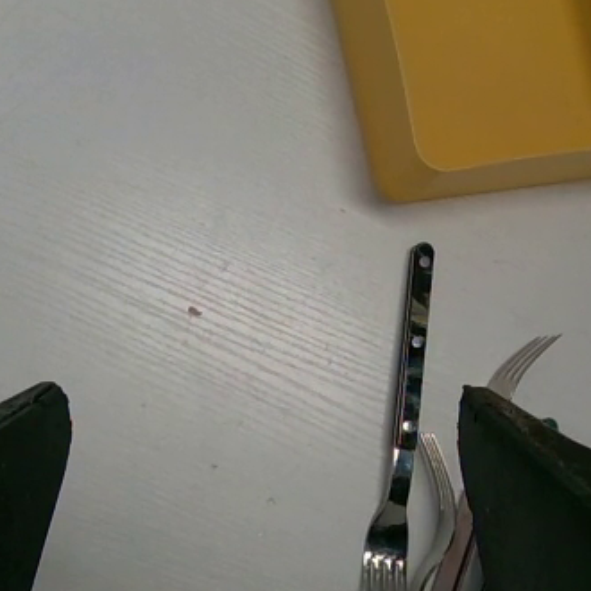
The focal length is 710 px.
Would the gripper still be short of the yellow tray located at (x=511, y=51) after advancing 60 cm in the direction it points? No
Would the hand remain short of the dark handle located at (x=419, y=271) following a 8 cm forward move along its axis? Yes
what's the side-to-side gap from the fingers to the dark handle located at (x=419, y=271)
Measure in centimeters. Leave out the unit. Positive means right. 7.9
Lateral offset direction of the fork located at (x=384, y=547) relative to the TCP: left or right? right
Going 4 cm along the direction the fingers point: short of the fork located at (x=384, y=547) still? Yes
